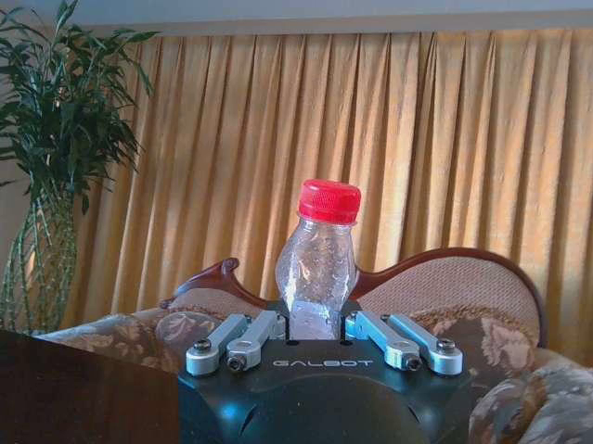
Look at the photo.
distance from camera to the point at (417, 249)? ~210.7 cm.
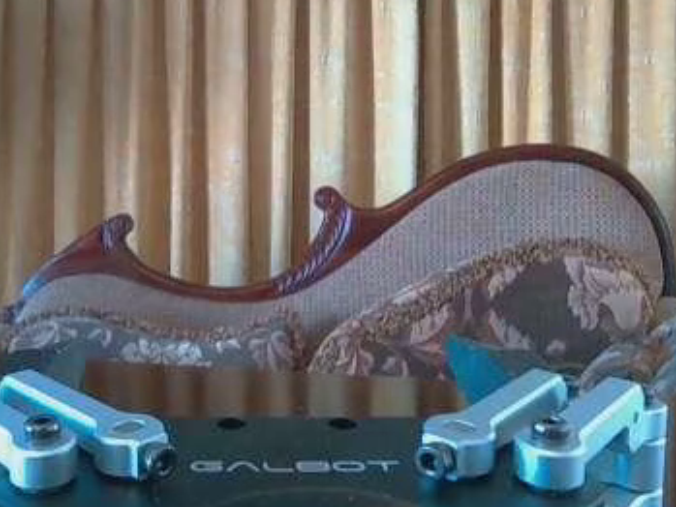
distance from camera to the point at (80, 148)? ~253.8 cm.
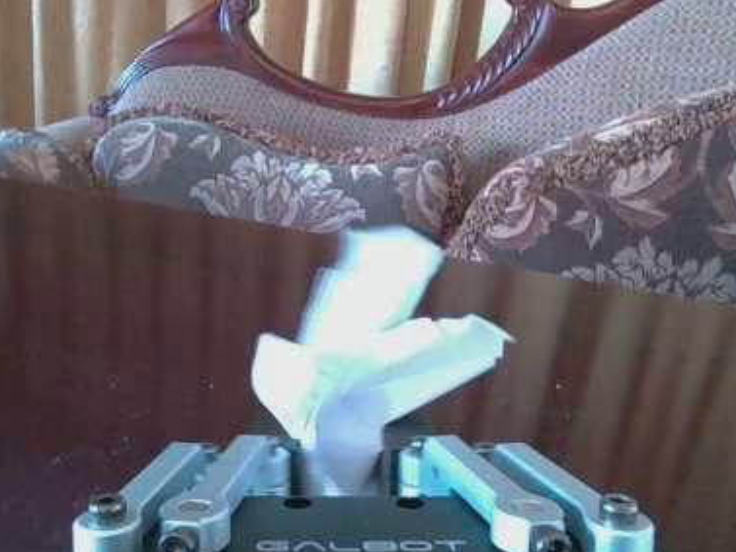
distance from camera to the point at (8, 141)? ~137.5 cm.
